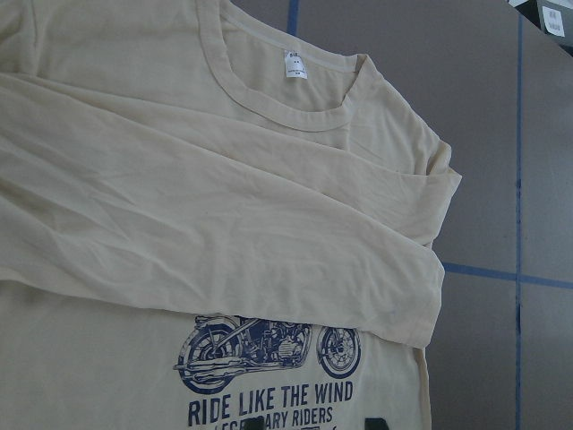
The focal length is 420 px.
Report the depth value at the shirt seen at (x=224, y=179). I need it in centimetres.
31.9

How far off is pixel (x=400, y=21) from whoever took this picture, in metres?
0.466

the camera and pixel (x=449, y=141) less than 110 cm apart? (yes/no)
Yes.

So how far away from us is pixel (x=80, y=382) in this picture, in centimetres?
26.0

